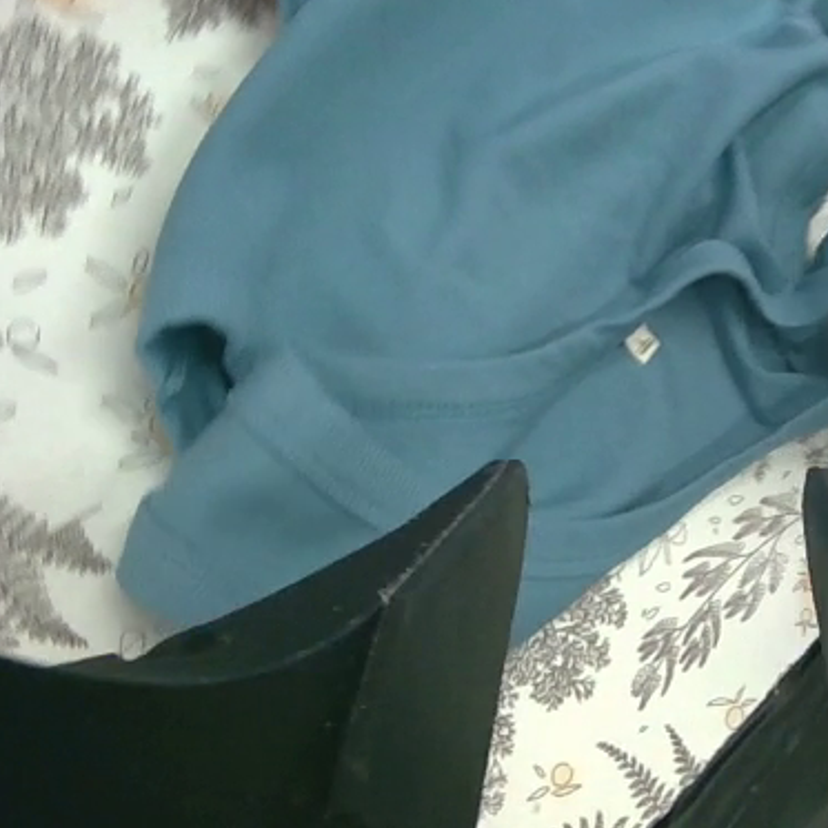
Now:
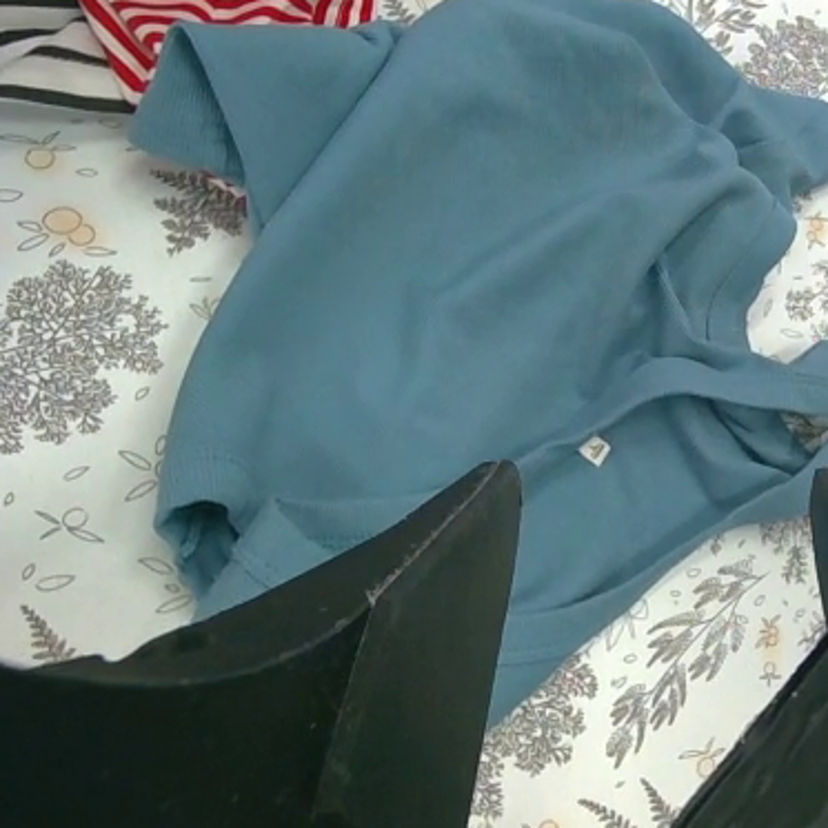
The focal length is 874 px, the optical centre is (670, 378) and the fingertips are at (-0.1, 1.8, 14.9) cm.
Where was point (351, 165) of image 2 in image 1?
out of view
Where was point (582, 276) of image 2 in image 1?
[650, 144]
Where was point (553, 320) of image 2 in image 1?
[613, 189]
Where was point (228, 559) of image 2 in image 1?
[216, 412]
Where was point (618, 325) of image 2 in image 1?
[682, 206]
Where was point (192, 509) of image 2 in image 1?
[180, 341]
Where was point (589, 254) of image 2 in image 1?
[660, 120]
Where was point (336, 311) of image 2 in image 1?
[369, 135]
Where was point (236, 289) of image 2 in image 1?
[250, 89]
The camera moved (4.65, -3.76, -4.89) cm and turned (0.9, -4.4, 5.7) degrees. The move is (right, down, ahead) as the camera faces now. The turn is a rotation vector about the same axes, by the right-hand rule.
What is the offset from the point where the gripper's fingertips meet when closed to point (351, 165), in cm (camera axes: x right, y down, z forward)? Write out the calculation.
Match in image 1: out of view, so can't triangulate
Estimated depth ≈ 31.9 cm
Right of the camera = (x − centre x) × depth / focal length = (351 − 670) × 31.9 / 874 = -11.6 cm
Down from the camera = (y − centre y) × depth / focal length = (165 − 378) × 31.9 / 874 = -7.8 cm
Offset = (right, down, depth) − fingertips = (-11.6, -7.8, 31.9) − (-0.1, 1.8, 14.9) = (-11.5, -9.6, 17.0) cm
If I closed now, would that point be between the fingertips? no
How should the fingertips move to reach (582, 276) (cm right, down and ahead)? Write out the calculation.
Match in image 1: (650, 144)
Lens distortion: small
Corrected for the turn = (650, 144) rotated by (-0.9, 4.4, -5.7) degrees = (695, 158)
Disparity in y = 158 − 276 = -118 px
Pixels from centre = 158 − 378 = -220 px
Depth = (focal length × move down − pixels from centre × move ahead) / disparity = (874 × (-3.76) − (-220) × (-4.89)) / (-118) = (-3286.24 − 1075.8) / (-118) = -4362.04 / (-118) = 37.0 cm
Right of the camera = (x − centre x) × depth / focal length = (582 − 670) × 37.0 / 874 = -3.7 cm
Down from the camera = (y − centre y) × depth / focal length = (276 − 378) × 37.0 / 874 = -4.3 cm
Offset = (right, down, depth) − fingertips = (-3.7, -4.3, 37.0) − (-0.1, 1.8, 14.9) = (-3.6, -6.1, 22.1) cm
If I closed now, would that point be between the fingertips? no
